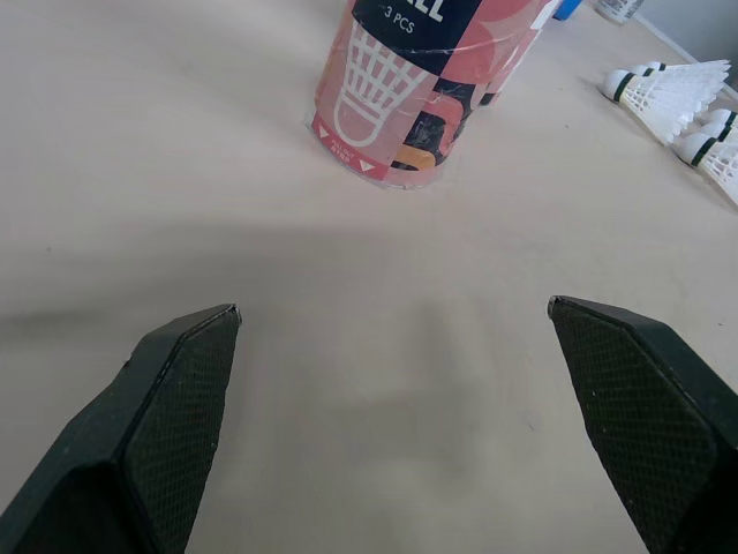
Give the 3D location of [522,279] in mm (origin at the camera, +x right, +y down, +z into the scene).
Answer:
(65, 1, 192)

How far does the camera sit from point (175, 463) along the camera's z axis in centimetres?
6.8

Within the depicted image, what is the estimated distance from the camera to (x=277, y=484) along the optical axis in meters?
0.10

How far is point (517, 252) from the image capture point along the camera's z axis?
204 mm

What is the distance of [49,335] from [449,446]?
0.11 m

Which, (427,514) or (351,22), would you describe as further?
(351,22)

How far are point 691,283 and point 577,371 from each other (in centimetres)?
21.7

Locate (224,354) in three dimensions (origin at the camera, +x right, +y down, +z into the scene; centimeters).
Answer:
(-3.0, 1.6, 9.2)

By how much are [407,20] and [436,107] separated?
0.112 feet

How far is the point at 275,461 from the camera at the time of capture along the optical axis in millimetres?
103

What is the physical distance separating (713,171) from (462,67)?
0.34 m

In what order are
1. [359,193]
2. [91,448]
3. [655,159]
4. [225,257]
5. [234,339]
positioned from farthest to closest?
[655,159] → [359,193] → [225,257] → [234,339] → [91,448]

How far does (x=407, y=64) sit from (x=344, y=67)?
31mm

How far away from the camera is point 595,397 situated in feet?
0.28

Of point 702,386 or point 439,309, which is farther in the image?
point 439,309

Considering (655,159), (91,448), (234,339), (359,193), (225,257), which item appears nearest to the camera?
(91,448)

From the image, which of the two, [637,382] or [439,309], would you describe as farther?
[439,309]

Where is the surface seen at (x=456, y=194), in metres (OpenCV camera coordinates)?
(0.041, -0.039, 0.215)

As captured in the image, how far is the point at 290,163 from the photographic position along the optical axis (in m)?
0.18

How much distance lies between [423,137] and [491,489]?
13.3 centimetres

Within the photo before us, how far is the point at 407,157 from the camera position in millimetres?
194

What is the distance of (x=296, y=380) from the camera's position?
12.2 cm

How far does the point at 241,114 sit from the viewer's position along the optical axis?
0.19 meters
